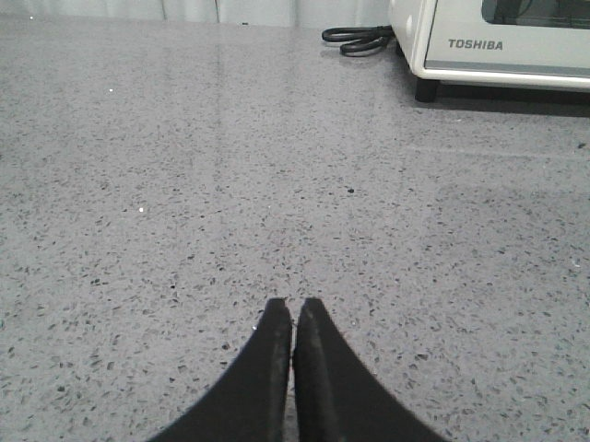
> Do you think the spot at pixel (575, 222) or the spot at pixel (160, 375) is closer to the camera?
The spot at pixel (160, 375) is closest.
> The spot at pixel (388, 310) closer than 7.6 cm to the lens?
nope
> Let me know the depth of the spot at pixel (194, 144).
Somewhere near 31.1 cm.
